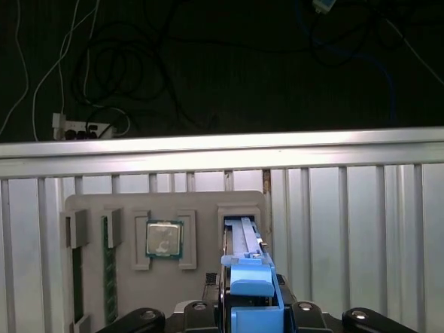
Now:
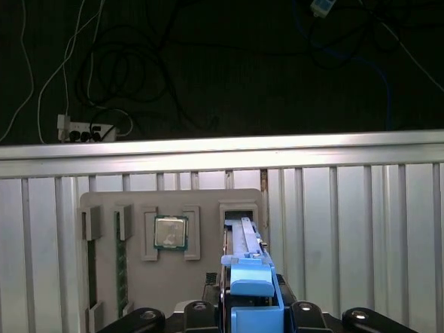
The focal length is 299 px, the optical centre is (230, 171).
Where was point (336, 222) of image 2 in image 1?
[346, 227]
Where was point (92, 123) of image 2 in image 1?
[88, 122]
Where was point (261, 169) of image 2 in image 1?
[263, 170]
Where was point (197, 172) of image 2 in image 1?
[193, 172]
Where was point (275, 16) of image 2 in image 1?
[276, 13]
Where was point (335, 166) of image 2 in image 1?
[344, 166]
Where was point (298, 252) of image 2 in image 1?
[304, 260]
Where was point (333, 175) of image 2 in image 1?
[343, 176]
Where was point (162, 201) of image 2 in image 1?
[154, 204]
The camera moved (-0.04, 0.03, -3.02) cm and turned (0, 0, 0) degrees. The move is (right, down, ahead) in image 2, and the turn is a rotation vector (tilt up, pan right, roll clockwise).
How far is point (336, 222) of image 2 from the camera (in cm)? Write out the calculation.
Same point in image 1: (346, 227)
Lens distortion: small
Corrected for the turn = (346, 227) rotated by (0, 0, 0) degrees = (346, 227)
Parallax in x = 346 − 336 = 10 px
Pixels from centre = 346 − 230 = 116 px
Depth = (focal length × move right − pixels from centre × move ahead) / parallax = (299 × (-0.04) − 116 × (-3.02)) / 10 = (-11.96 − (-350.32)) / 10 = 338.36 / 10 = 33.8 cm
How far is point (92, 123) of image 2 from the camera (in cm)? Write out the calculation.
Same point in image 1: (88, 122)
Lens distortion: small
Corrected for the turn = (88, 122) rotated by (0, 0, 0) degrees = (88, 122)
Parallax in x = 88 − 92 = -4 px, too small to triangulate
Depth ≈ 119.3 cm
